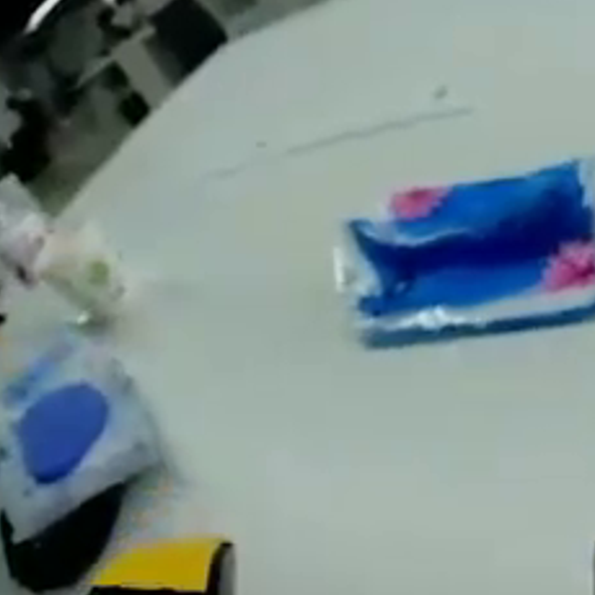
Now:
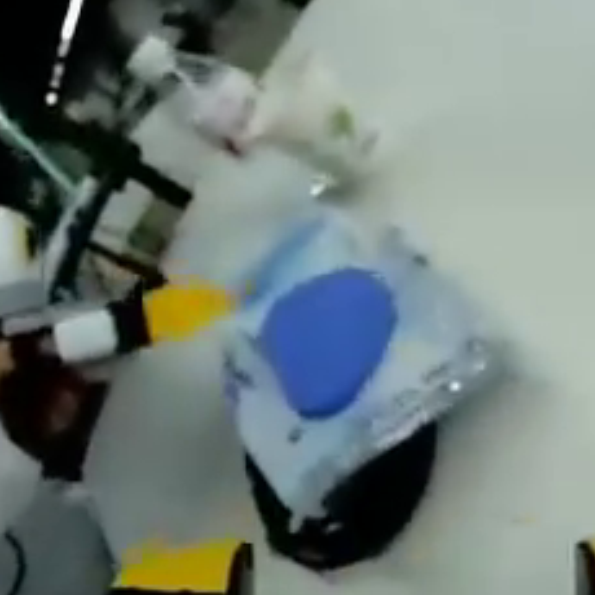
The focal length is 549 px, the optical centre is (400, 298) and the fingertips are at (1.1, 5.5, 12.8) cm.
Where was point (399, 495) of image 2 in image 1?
[89, 541]
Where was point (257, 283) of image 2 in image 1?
[24, 384]
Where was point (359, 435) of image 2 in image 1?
[65, 495]
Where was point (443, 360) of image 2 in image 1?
[120, 452]
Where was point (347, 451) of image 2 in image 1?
[57, 505]
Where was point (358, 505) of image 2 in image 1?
[57, 544]
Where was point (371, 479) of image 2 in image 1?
[67, 526]
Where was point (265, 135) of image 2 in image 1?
[46, 271]
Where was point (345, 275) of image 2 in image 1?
[80, 388]
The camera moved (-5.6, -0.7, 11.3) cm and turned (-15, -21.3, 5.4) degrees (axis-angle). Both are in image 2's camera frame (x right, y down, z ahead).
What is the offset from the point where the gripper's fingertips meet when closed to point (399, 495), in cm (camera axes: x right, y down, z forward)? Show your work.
In image 1: (89, 541)
Lens distortion: too large to triangulate
Depth by eye ≈ 21.3 cm
Right of the camera ≈ 0.0 cm
Down from the camera ≈ 8.0 cm
From the fingertips = (right, down, depth) - fingertips = (0.0, 8.0, 21.3) - (1.1, 5.5, 12.8) = (-1.1, 2.5, 8.5) cm
Is that point where the fingertips would close? no
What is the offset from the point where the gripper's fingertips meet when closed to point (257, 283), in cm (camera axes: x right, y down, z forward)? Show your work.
In image 1: (24, 384)
Lens distortion: too large to triangulate
Depth by eye ≈ 34.2 cm
Right of the camera ≈ -9.1 cm
Down from the camera ≈ -1.0 cm
From the fingertips = (right, down, depth) - fingertips = (-9.1, -1.0, 34.2) - (1.1, 5.5, 12.8) = (-10.2, -6.5, 21.4) cm
Is that point where the fingertips would close? no
